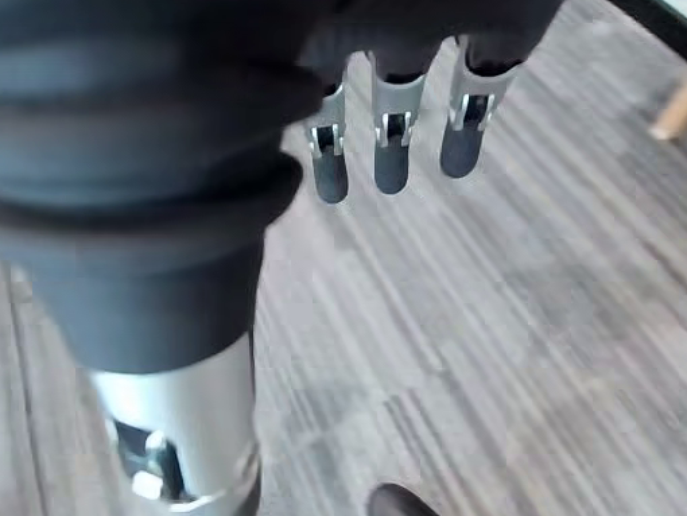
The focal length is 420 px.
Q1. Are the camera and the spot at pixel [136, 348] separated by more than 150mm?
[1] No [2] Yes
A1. [1] No

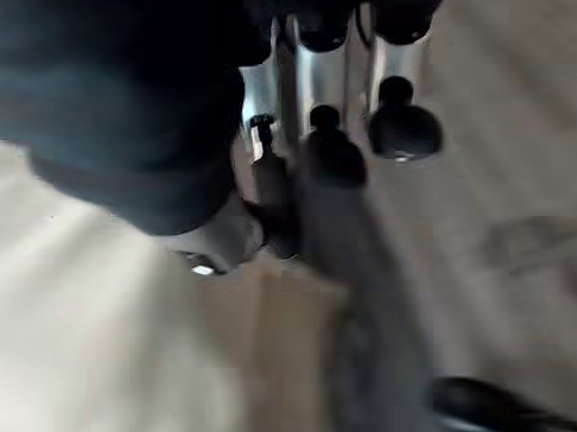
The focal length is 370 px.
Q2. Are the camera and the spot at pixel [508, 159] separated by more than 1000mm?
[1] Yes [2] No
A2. [2] No

